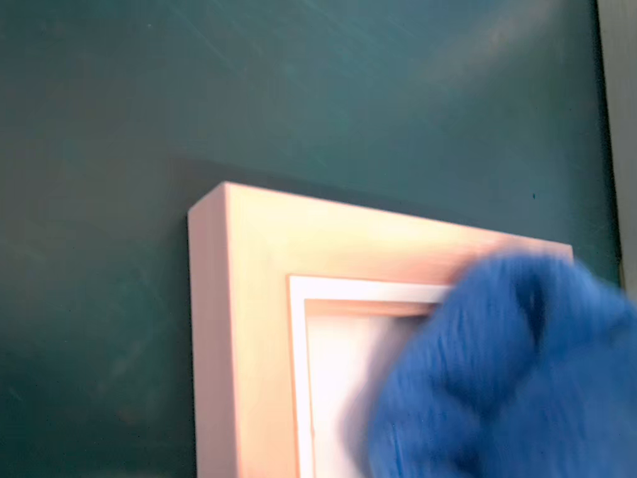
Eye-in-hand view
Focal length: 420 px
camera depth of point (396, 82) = 156 mm
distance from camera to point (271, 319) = 84 mm
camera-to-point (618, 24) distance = 264 mm
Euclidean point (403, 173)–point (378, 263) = 55 mm
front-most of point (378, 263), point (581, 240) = point (378, 263)
